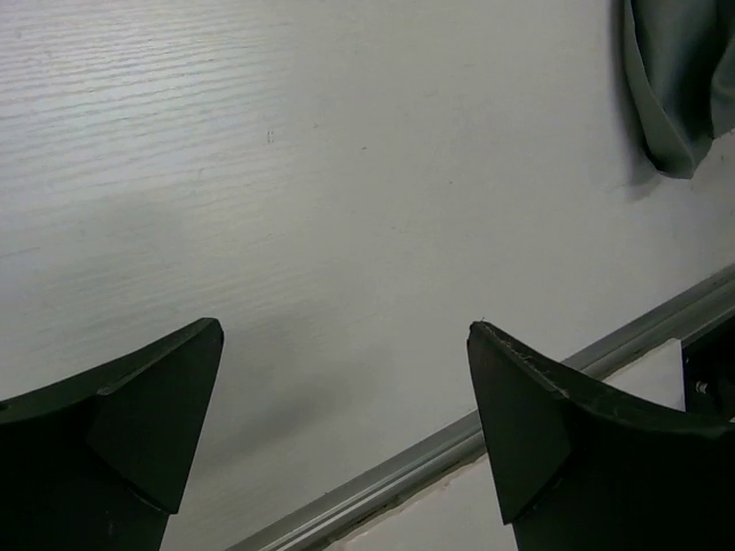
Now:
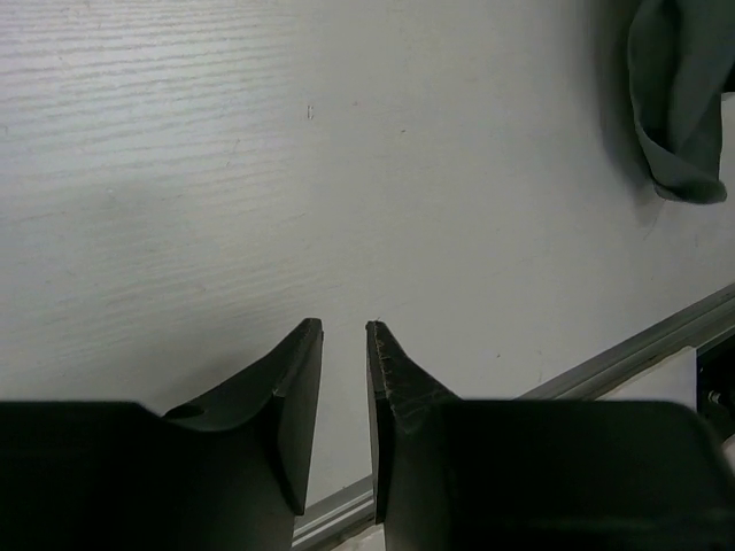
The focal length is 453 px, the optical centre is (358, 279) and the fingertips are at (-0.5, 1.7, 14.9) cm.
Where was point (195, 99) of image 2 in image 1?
[157, 133]
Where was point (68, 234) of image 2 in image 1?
[43, 268]
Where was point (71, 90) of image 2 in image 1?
[38, 134]
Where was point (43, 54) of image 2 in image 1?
[9, 103]
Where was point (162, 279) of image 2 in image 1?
[135, 304]
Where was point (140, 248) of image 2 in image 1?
[113, 277]
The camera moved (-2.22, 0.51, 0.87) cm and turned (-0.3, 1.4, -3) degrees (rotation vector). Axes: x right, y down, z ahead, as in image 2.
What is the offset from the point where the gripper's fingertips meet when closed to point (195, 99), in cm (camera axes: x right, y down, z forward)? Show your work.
In image 1: (157, 133)
Lens distortion: small
With the camera's turn undone = (157, 133) rotated by (0.3, -1.4, 3) degrees = (151, 118)
Parallax in x = 151 - 195 = -44 px
Pixels from centre = 151 - 358 = -207 px
Depth = (focal length * move right - pixels from centre * move ahead) / parallax = (453 * (-2.22) - (-207) * 0.87) / (-44) = (-1005.66 - (-180.09)) / (-44) = -825.57 / (-44) = 18.8 cm
Right of the camera = (x - centre x) * depth / focal length = (195 - 358) * 18.8 / 453 = -6.8 cm
Down from the camera = (y - centre y) * depth / focal length = (99 - 279) * 18.8 / 453 = -7.5 cm
Offset = (right, down, depth) - fingertips = (-6.8, -7.5, 18.8) - (-0.5, 1.7, 14.9) = (-6.3, -9.2, 3.9) cm
Is that point where the fingertips would close? no
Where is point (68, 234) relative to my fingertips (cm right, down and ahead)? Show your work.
In image 1: (43, 268)
Lens distortion: small
With the camera's turn undone = (43, 268) rotated by (0.3, -1.4, 3) degrees = (27, 248)
Parallax in x = 27 - 68 = -41 px
Pixels from centre = 27 - 358 = -331 px
Depth = (focal length * move right - pixels from centre * move ahead) / parallax = (453 * (-2.22) - (-331) * 0.87) / (-41) = (-1005.66 - (-287.97)) / (-41) = -717.69 / (-41) = 17.5 cm
Right of the camera = (x - centre x) * depth / focal length = (68 - 358) * 17.5 / 453 = -11.2 cm
Down from the camera = (y - centre y) * depth / focal length = (234 - 279) * 17.5 / 453 = -1.7 cm
Offset = (right, down, depth) - fingertips = (-11.2, -1.7, 17.5) - (-0.5, 1.7, 14.9) = (-10.7, -3.4, 2.6) cm
Is that point where the fingertips would close? no
